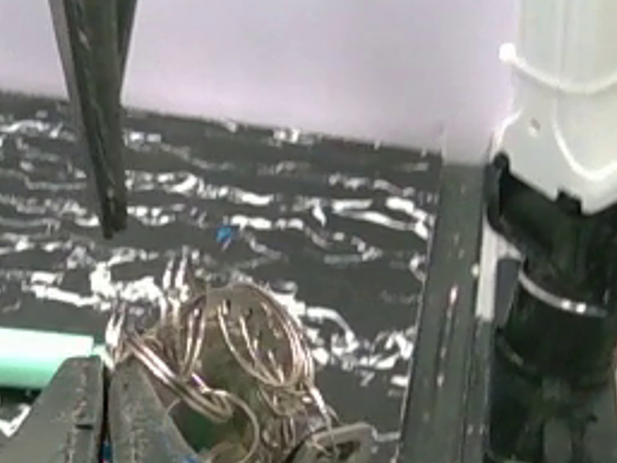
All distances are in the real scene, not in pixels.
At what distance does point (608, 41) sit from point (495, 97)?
1.258ft

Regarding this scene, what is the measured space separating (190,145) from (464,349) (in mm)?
306

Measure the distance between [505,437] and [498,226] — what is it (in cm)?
11.6

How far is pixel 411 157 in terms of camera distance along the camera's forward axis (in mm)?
812

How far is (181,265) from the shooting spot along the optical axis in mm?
652

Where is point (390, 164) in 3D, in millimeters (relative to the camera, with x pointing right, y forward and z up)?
(63, 796, 54)

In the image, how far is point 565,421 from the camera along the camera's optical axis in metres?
0.551

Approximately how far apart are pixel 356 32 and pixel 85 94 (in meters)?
0.658

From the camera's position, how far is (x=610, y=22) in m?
0.432

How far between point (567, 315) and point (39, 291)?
323 mm

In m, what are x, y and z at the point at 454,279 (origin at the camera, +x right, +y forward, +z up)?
(0.097, 0.674, -0.033)

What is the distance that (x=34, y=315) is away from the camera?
1.929ft

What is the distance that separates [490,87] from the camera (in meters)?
0.817

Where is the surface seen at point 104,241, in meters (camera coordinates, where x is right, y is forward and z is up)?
(-0.146, 0.665, -0.007)

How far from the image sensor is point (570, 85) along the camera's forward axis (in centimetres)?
45.1

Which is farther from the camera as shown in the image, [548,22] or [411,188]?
[411,188]

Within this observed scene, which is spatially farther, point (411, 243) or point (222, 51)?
point (222, 51)

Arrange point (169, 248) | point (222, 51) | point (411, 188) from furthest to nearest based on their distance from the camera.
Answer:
point (222, 51) → point (411, 188) → point (169, 248)

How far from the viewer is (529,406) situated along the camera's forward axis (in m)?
0.558

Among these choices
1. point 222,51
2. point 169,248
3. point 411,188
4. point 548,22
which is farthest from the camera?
point 222,51

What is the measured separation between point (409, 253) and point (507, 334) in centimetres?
12.8

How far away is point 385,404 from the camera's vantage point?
0.559 meters

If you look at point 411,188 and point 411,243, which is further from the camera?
point 411,188
